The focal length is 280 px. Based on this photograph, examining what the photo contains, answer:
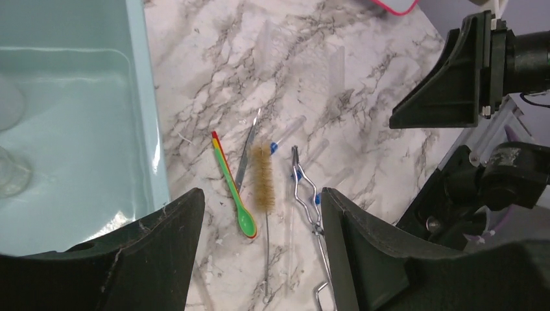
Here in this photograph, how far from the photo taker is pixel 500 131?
60.1 centimetres

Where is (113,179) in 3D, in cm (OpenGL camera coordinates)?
(-18.3, -2.3, -31.2)

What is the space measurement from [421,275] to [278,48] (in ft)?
1.415

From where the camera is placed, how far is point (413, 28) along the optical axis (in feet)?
1.874

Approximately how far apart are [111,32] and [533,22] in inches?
27.64

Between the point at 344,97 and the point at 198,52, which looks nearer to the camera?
the point at 198,52

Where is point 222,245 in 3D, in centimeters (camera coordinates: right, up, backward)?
(-6.7, -10.6, -34.2)

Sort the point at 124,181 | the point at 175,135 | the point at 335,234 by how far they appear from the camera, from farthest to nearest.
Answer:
1. the point at 175,135
2. the point at 124,181
3. the point at 335,234

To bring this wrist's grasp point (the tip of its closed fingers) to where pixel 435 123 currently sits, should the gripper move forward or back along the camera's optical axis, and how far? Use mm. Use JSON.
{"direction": "forward", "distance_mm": 139}

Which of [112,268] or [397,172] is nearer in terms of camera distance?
[112,268]

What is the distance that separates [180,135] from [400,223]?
359 mm

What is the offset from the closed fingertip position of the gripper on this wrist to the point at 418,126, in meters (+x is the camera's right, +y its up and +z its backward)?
(0.157, 0.053, -0.148)

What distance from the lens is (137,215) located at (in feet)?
1.028

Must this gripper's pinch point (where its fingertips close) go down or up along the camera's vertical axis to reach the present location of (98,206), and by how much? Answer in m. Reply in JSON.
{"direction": "down", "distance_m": 0.033}

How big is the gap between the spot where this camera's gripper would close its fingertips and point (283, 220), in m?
0.238

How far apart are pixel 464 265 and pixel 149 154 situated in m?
0.196

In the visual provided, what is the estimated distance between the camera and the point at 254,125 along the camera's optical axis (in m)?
0.393

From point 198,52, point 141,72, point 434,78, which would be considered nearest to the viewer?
point 141,72

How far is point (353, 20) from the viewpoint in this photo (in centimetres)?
51.2

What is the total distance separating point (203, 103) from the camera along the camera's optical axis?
0.373 metres

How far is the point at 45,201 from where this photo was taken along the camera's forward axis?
28.6cm

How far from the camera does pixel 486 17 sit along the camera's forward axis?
9.49 inches

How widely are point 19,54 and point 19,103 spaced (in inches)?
1.94

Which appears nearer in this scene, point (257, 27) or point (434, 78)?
point (434, 78)

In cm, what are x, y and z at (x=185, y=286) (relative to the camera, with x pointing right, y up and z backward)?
(-3.9, -5.3, -11.6)

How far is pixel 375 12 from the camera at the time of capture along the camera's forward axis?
0.539 m

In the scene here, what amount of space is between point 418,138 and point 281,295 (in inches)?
14.14
